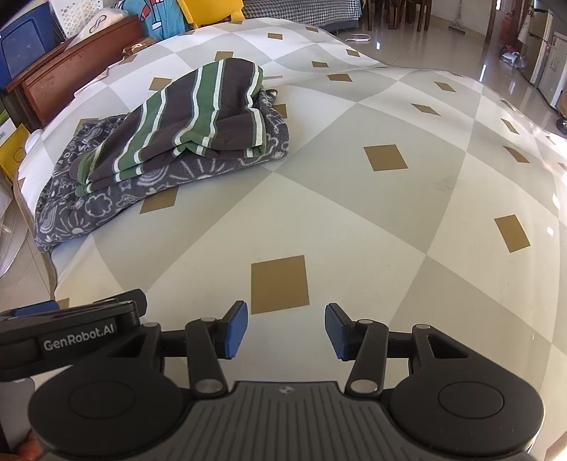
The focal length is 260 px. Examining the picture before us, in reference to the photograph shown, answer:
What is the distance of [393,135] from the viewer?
0.977 ft

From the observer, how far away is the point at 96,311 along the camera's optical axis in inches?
3.47

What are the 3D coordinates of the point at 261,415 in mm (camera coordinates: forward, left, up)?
(48, 5, -36)

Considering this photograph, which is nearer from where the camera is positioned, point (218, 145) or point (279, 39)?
point (218, 145)

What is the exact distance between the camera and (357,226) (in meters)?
0.228

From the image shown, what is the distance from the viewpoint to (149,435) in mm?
37

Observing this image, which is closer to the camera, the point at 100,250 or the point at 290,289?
the point at 290,289

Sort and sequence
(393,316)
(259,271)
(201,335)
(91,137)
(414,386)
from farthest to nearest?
(91,137) > (259,271) > (393,316) > (201,335) > (414,386)

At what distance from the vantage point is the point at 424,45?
60.68 inches

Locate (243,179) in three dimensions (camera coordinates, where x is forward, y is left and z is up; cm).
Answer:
(26.9, 4.4, 6.9)

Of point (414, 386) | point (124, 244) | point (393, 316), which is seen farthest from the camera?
point (124, 244)

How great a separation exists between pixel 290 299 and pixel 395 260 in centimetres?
9.3

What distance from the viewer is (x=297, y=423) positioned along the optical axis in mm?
46

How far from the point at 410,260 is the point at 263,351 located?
14.0cm

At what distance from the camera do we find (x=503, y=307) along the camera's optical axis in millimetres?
171

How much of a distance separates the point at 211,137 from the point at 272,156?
6.8 centimetres

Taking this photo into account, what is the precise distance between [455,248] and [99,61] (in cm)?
96.4

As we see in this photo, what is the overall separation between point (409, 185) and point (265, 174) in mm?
154

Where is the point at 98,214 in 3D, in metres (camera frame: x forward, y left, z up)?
(0.259, 0.225, 0.038)

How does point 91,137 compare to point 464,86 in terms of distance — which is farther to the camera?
point 464,86

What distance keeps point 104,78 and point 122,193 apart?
1.505ft

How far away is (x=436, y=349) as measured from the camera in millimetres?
75

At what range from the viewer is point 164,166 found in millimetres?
241
